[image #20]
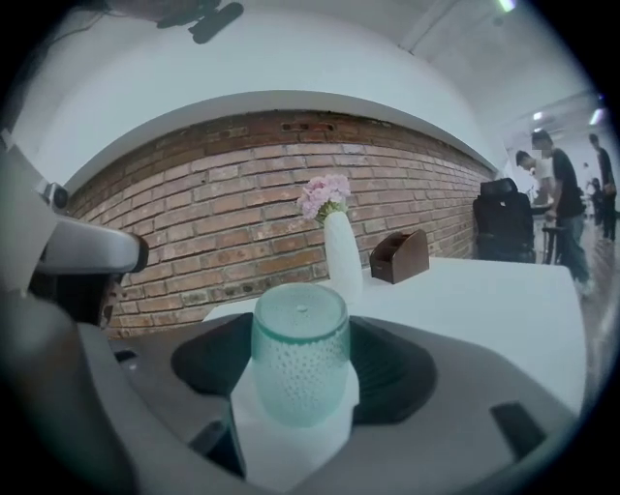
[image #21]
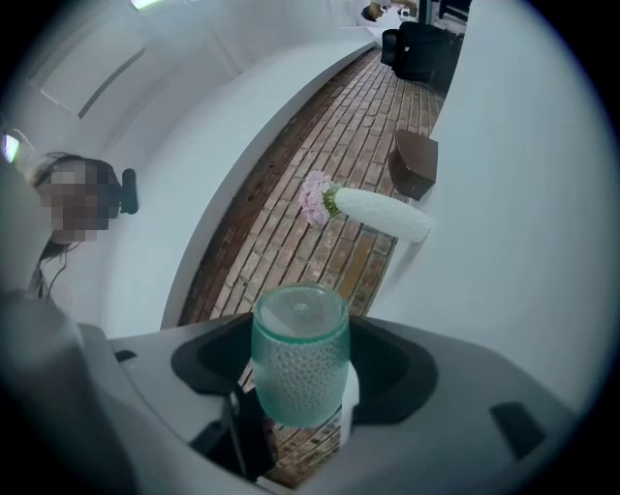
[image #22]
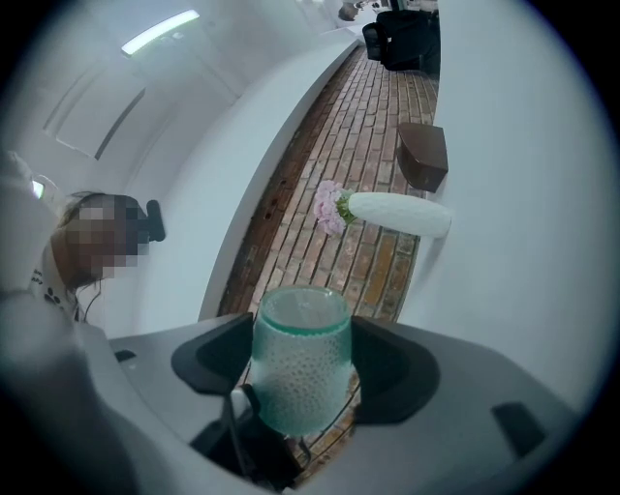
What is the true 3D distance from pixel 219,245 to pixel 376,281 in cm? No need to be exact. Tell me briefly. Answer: Best guess: 61 centimetres.
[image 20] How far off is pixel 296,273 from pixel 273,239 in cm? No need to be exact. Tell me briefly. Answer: Somewhere around 14 centimetres.
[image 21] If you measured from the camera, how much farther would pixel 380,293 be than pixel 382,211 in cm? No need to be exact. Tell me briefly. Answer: Around 13 centimetres, I think.
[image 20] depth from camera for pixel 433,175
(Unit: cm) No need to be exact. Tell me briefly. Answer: Close to 67 centimetres.
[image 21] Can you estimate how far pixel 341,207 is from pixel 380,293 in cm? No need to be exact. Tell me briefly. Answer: Approximately 28 centimetres.
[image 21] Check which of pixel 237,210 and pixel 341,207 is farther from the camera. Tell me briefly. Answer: pixel 237,210
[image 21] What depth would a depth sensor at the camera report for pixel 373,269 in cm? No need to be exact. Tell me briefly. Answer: Maybe 44 centimetres.
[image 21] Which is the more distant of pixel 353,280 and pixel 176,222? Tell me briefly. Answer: Probably pixel 176,222.
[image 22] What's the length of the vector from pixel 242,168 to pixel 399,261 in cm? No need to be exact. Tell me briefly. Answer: ~78 centimetres
